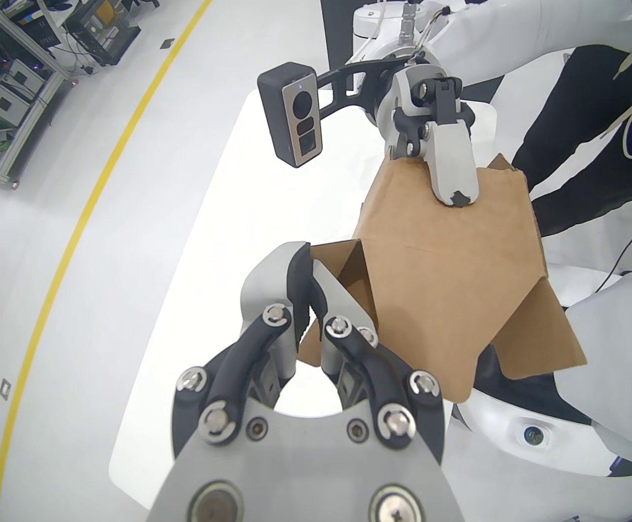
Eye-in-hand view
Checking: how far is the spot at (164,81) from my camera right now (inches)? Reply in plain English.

From the lens, the spot at (164,81) is about 66.9 in away.

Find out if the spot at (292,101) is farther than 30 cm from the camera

no

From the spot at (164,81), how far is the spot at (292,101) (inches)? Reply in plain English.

Measured point to point, the spot at (164,81) and the spot at (292,101) are 90.4 in apart.

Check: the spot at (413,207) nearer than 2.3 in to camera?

no

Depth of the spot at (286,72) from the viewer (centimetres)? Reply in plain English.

The camera sees the spot at (286,72) at a depth of 15.8 cm.

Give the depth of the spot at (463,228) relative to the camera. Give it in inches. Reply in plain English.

The depth of the spot at (463,228) is 4.7 in.

